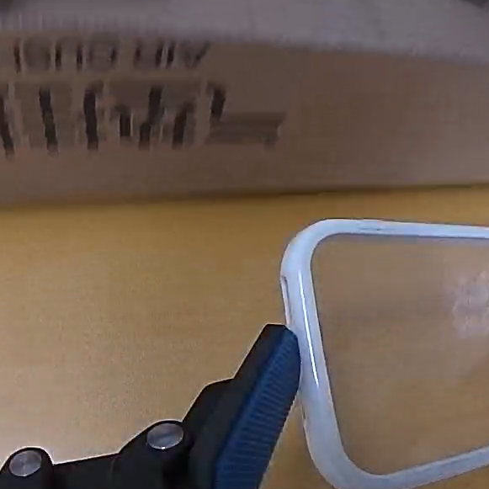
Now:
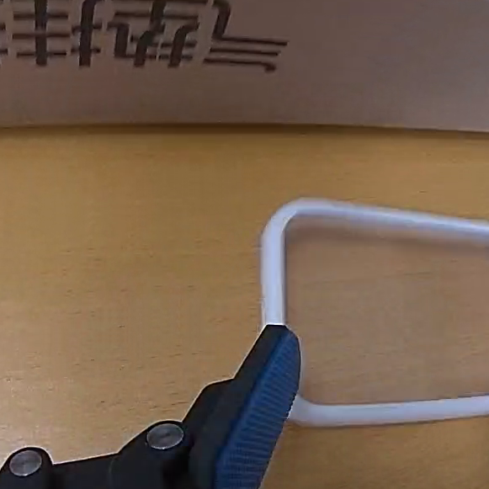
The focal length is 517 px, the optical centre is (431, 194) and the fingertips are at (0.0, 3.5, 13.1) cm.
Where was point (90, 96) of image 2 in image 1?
[101, 174]
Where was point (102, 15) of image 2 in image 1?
[103, 105]
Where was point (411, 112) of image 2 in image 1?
[421, 169]
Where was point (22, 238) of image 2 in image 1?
[44, 308]
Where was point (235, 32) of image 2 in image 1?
[233, 111]
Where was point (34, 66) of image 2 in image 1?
[46, 152]
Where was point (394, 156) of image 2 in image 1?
[406, 211]
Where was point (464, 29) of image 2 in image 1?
[466, 91]
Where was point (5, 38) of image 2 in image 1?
[16, 128]
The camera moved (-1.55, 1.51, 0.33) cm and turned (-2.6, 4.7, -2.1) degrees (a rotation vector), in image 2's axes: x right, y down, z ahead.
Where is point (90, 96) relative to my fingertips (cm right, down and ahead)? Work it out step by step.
Same point in image 1: (101, 174)
Lens distortion: too large to triangulate
Depth by eye: about 15.0 cm
Right of the camera: about -11.9 cm
Down from the camera: about -3.4 cm
From the fingertips = (right, down, depth) - fingertips = (-11.9, -3.4, 15.0) - (0.0, 3.5, 13.1) = (-11.9, -6.9, 1.9) cm
Is that point where the fingertips would close? no
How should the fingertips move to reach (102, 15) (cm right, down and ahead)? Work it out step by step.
Same point in image 1: (103, 105)
Lens distortion: too large to triangulate
Depth by eye: about 12.6 cm
Right of the camera: about -9.9 cm
Down from the camera: about -5.4 cm
From the fingertips = (right, down, depth) - fingertips = (-9.9, -5.4, 12.6) - (0.0, 3.5, 13.1) = (-9.9, -8.9, -0.5) cm
Is that point where the fingertips would close? no
